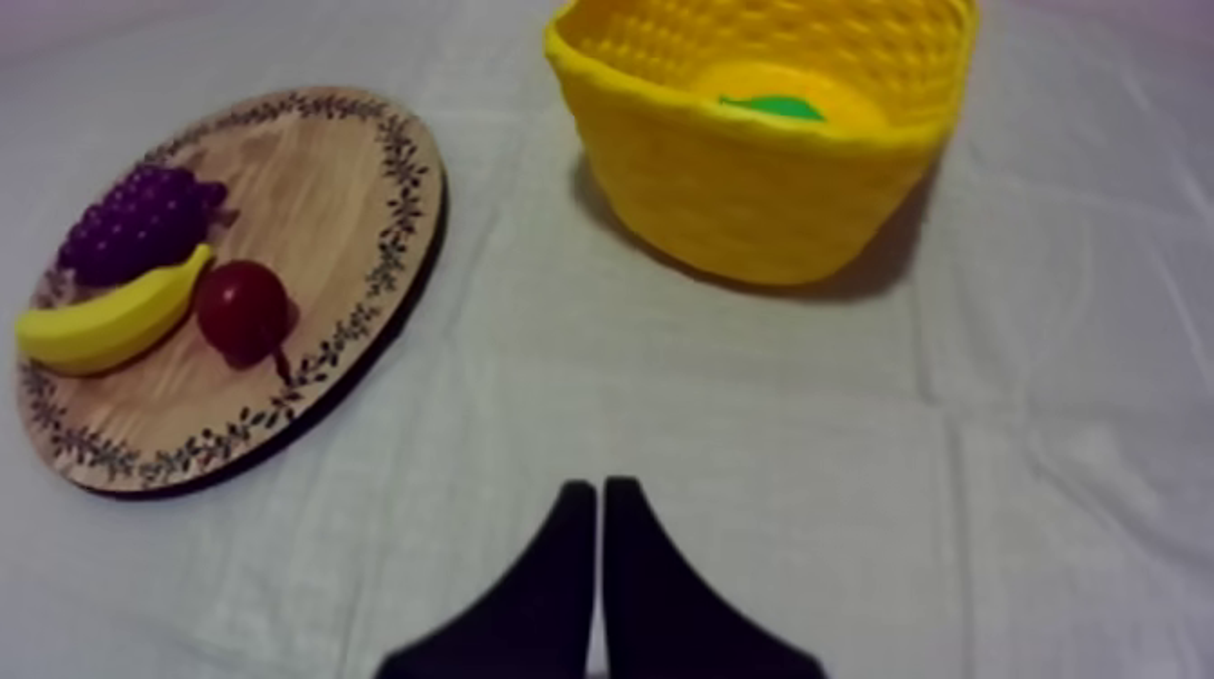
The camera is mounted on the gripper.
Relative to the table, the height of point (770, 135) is 10.0 cm.
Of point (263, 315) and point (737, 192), point (737, 192) is higher.
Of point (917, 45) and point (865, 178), point (865, 178) is higher.
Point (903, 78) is 3.2 cm above the table.
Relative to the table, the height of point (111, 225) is 4.0 cm.
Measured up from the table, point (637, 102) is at 10.0 cm.
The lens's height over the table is 25.7 cm.
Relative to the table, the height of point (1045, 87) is 0.0 cm.
